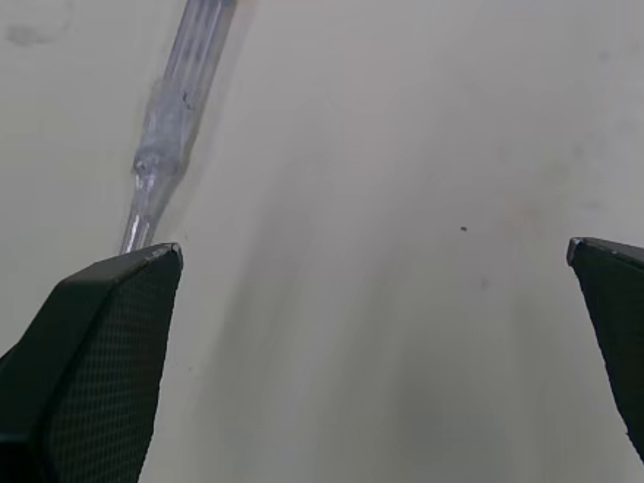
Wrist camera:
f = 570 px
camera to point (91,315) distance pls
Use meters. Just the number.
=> 0.069
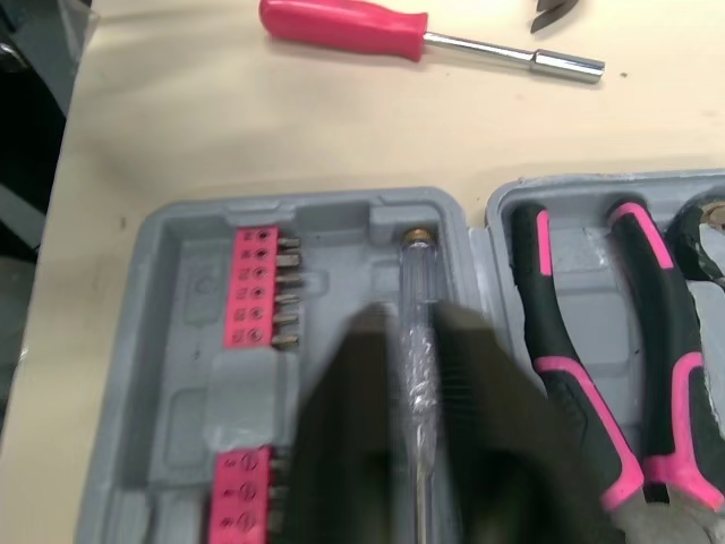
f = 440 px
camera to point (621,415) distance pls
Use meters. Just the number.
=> 0.136
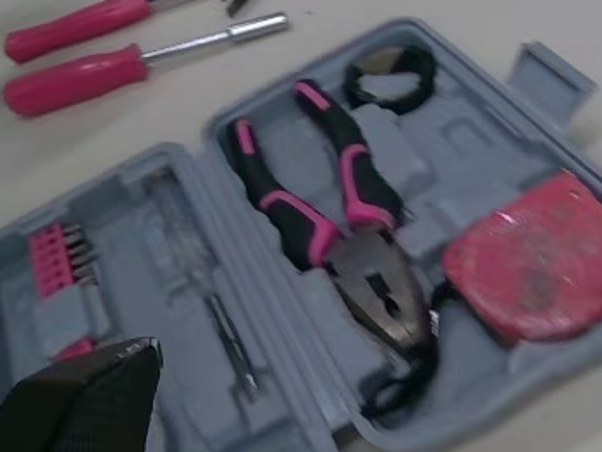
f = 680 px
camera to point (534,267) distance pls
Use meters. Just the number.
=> 0.223
